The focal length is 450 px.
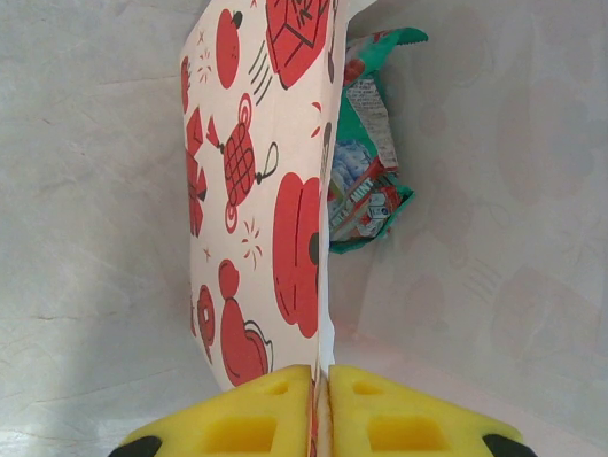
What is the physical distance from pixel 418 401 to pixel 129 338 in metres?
0.276

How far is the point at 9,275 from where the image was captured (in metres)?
0.279

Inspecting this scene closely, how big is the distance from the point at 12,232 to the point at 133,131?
0.316ft

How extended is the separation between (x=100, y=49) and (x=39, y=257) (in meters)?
0.138

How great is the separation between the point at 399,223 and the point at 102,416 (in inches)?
10.51

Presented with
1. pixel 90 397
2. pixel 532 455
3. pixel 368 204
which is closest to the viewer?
pixel 532 455

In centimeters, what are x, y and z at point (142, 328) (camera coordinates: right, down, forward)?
(-11.0, 6.9, 31.2)

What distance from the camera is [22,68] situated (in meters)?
0.276

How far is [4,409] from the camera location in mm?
281

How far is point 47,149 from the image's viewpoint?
0.929ft

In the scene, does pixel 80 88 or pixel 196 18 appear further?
pixel 196 18

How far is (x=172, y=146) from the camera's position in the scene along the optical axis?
0.313 meters

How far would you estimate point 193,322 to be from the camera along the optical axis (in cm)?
29.7

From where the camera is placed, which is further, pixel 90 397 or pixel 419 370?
pixel 419 370

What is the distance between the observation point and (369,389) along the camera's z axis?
3.11 inches

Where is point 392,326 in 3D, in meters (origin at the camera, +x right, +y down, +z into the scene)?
(0.078, 0.086, 0.393)

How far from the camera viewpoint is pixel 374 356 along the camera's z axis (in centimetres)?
38.7

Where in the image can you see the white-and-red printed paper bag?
(260, 170)
